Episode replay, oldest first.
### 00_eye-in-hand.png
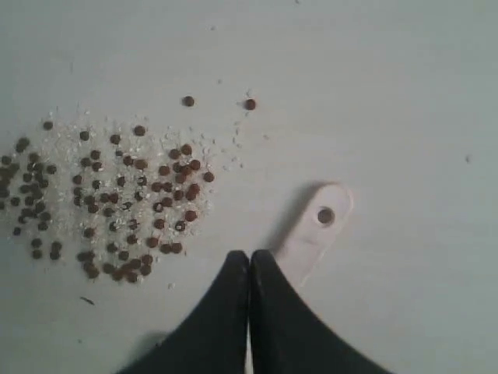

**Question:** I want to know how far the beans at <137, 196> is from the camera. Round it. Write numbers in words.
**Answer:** Twelve inches

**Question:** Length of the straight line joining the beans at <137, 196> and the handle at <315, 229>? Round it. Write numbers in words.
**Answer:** Six inches

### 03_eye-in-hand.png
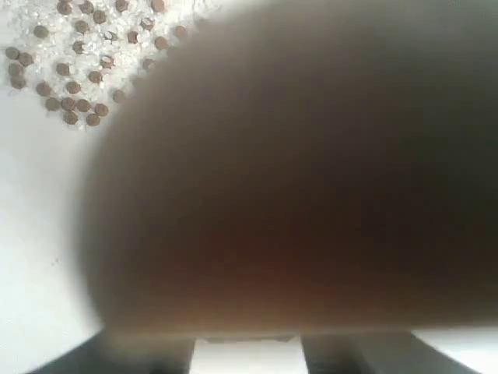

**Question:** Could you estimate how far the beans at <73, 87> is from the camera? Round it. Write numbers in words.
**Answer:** Nine inches

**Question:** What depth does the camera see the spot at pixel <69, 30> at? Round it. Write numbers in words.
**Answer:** Nine inches

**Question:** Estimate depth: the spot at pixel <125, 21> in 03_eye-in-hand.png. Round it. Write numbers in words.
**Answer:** Nine inches

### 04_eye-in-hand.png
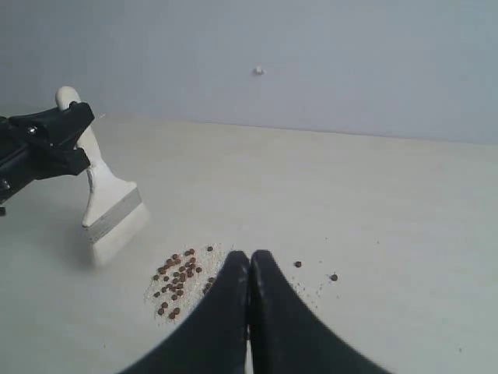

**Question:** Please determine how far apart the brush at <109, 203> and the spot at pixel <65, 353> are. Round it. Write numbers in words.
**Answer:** Seven inches

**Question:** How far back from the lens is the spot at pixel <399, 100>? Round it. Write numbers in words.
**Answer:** Twenty-five inches

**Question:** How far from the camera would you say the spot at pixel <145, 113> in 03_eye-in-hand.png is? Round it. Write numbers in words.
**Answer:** Ten inches

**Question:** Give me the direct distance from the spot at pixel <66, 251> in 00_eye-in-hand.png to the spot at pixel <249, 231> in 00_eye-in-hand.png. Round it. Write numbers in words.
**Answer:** Six inches

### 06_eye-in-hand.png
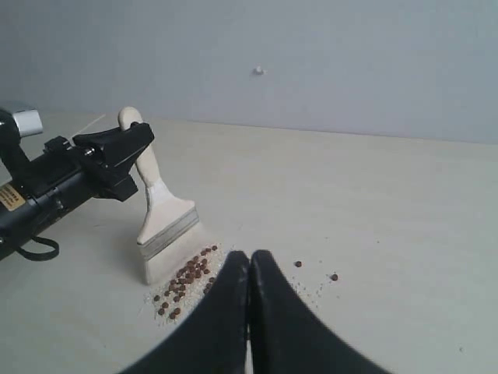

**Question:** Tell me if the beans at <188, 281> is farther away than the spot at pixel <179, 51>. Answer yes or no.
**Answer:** No

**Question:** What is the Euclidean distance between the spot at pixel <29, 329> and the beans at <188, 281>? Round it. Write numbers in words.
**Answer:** Eight inches

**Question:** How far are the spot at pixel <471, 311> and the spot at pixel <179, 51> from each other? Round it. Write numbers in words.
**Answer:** Twenty-seven inches

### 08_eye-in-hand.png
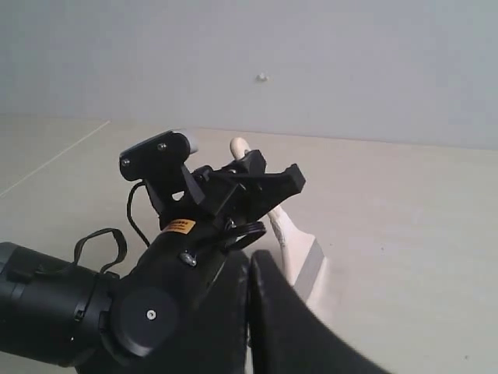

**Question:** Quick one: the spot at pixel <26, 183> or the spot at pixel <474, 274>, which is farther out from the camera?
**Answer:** The spot at pixel <26, 183>

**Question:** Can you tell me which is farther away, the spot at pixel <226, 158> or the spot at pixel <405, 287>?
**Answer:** The spot at pixel <226, 158>

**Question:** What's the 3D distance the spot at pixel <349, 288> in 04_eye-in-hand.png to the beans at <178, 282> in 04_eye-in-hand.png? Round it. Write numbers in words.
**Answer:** Nine inches

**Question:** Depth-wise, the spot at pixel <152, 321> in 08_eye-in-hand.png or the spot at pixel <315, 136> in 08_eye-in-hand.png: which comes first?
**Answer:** The spot at pixel <152, 321> in 08_eye-in-hand.png

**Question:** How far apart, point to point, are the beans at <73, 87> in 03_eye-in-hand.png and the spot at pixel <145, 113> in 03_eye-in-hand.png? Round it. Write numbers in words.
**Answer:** Two inches

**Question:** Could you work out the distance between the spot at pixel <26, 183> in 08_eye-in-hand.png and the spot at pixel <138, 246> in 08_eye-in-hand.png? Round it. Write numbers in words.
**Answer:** Sixteen inches

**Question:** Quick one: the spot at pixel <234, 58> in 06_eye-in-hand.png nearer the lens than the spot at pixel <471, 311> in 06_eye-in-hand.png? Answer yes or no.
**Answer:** No

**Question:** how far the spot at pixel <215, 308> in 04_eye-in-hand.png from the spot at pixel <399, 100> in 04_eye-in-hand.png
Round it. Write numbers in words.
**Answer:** Twenty-five inches

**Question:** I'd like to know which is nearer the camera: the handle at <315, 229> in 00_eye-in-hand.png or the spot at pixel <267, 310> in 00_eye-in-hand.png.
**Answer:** The spot at pixel <267, 310> in 00_eye-in-hand.png

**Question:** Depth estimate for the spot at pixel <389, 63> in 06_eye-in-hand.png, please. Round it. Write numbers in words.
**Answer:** Twenty-four inches

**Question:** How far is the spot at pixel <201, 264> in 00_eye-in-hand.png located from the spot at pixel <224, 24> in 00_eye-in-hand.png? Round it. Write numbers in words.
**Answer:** Seven inches

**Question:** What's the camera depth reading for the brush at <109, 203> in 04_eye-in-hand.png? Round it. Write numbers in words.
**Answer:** Nineteen inches

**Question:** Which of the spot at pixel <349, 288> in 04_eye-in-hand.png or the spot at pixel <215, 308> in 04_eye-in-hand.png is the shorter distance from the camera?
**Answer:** The spot at pixel <215, 308> in 04_eye-in-hand.png

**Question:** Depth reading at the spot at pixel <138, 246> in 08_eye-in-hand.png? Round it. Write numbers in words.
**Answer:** Twenty-three inches

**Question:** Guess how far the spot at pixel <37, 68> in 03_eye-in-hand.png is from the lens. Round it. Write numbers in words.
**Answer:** Nine inches

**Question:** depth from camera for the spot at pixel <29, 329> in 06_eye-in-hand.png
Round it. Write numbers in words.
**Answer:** Twenty inches

